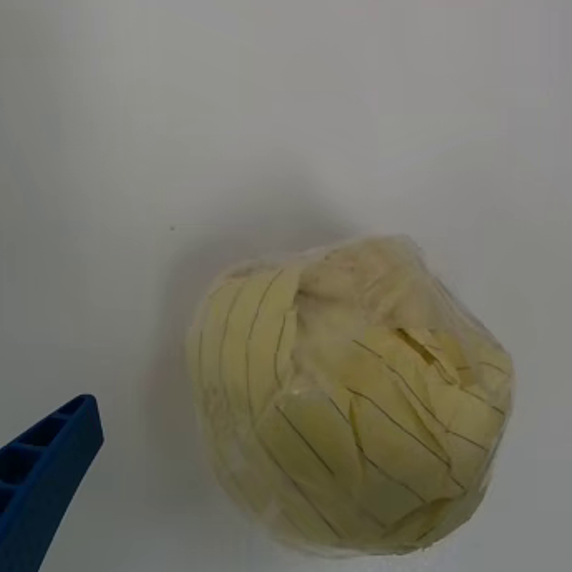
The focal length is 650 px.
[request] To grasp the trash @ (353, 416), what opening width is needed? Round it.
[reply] About 6 cm
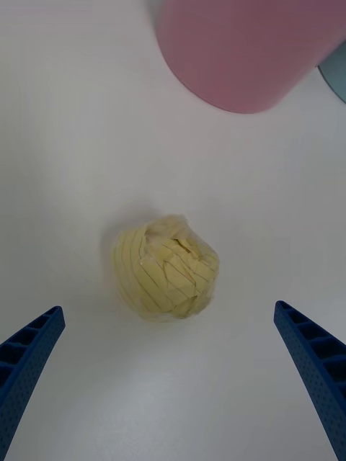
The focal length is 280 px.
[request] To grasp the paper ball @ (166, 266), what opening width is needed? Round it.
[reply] About 6 cm
